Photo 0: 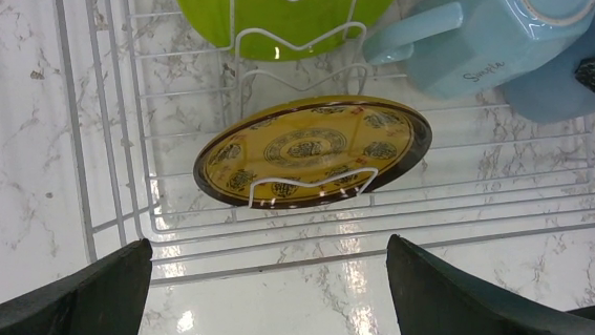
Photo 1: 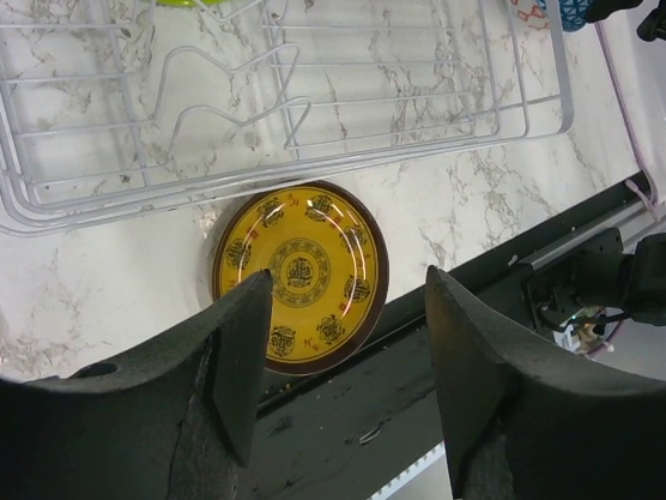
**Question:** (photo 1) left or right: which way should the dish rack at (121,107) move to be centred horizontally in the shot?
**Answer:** Right

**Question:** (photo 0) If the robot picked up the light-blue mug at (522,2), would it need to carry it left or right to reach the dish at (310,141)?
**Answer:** Left

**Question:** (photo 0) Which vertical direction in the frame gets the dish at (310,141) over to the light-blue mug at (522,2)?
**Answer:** Up

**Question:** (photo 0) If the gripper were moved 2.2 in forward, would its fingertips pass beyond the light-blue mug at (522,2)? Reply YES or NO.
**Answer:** NO

